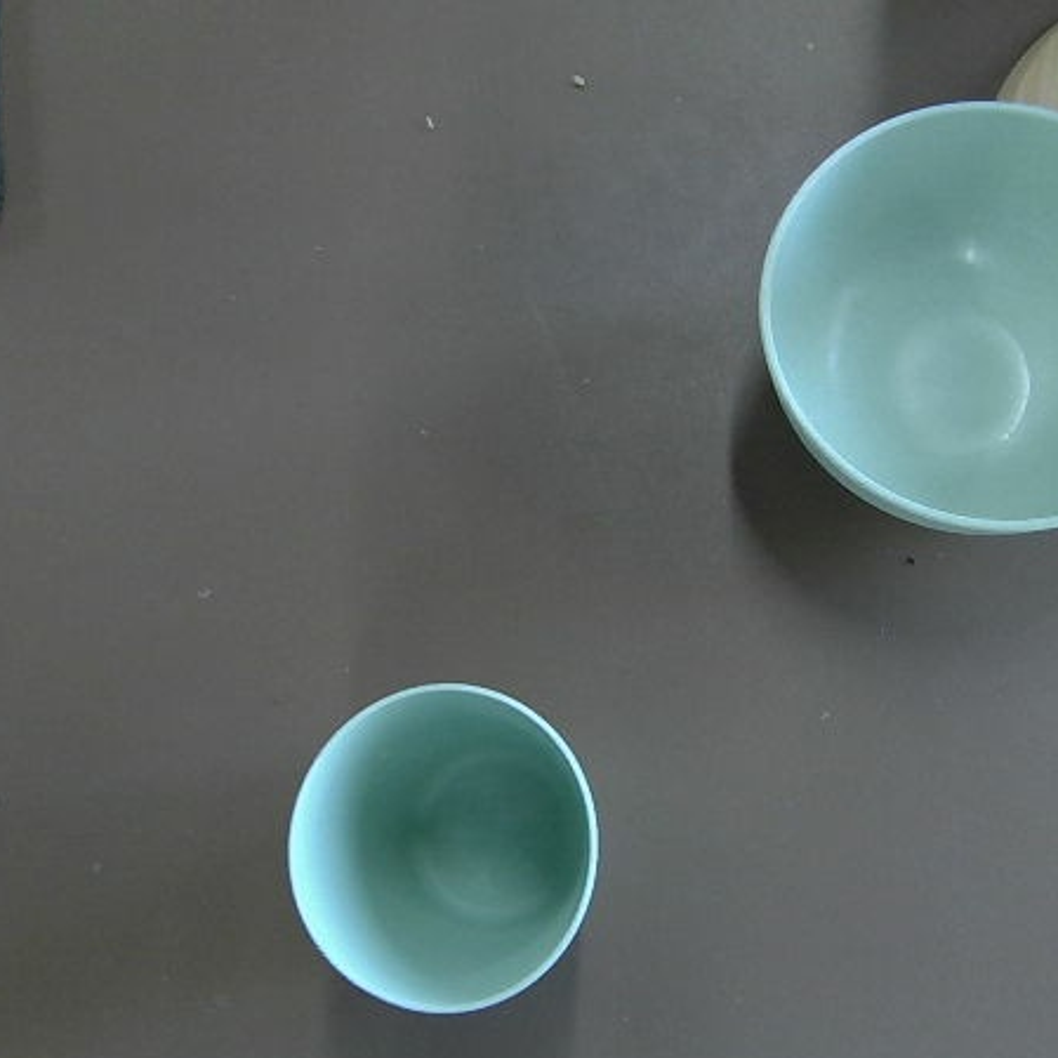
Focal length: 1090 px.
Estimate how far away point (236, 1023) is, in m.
0.338
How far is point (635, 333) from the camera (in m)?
0.380
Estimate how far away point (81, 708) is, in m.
0.361
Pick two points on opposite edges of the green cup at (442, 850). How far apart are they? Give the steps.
Actual span ≈ 7.8 cm
Endpoints: (442, 684), (442, 1012)
Apparent span = 1012 − 684 = 328 px
